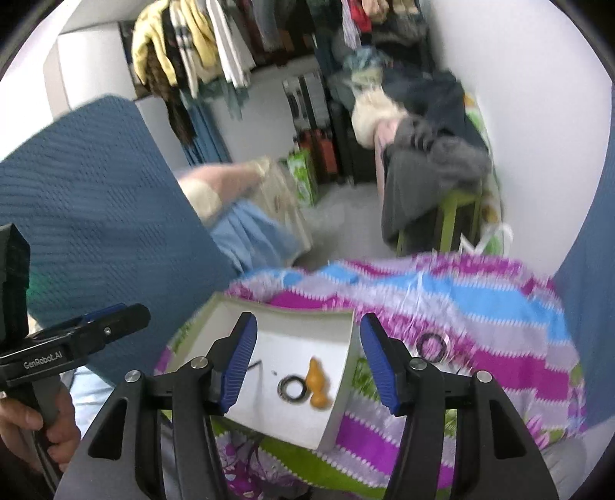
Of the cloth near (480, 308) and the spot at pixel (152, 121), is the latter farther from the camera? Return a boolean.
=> True
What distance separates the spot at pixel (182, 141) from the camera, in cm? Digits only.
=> 140.5
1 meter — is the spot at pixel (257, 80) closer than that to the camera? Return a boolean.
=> False
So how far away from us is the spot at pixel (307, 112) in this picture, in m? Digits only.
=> 1.348
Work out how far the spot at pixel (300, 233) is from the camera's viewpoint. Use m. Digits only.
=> 0.970
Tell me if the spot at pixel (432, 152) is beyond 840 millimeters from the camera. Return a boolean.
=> False
